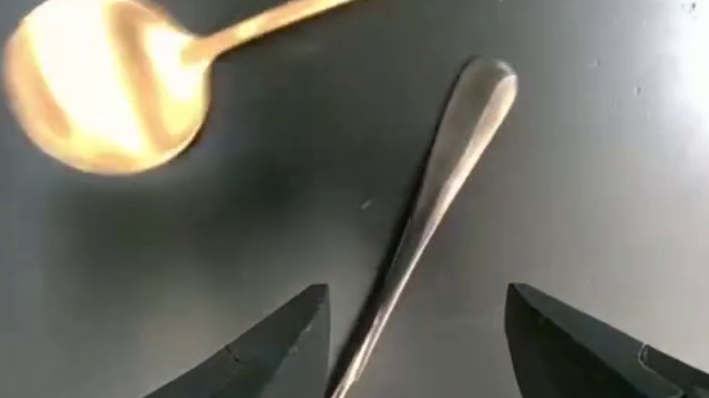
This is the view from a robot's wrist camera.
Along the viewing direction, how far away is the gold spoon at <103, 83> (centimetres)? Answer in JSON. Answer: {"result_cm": 12.6}
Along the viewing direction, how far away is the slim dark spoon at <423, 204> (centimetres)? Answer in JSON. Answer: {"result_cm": 15.2}
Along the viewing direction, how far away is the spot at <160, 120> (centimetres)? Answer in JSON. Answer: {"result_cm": 13.0}
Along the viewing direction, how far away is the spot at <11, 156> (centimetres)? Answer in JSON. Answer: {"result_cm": 13.0}
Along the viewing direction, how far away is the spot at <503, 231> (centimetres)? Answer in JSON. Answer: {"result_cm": 15.9}
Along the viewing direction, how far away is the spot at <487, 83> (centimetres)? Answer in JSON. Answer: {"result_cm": 15.0}
